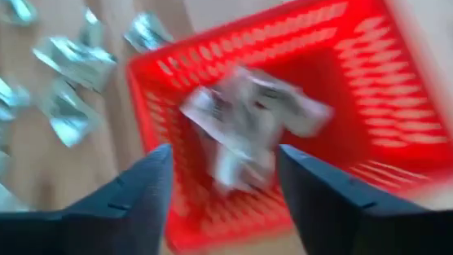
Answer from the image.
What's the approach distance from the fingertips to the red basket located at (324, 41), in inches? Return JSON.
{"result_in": 3.8}
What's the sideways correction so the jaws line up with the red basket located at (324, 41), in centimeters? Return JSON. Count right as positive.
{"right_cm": 7.7}
